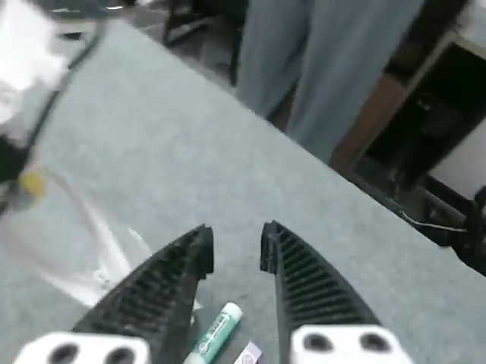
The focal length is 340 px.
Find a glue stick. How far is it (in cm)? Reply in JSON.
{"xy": [216, 334], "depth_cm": 33.6}
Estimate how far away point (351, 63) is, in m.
0.767
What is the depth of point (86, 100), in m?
0.484
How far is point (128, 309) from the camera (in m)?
0.086
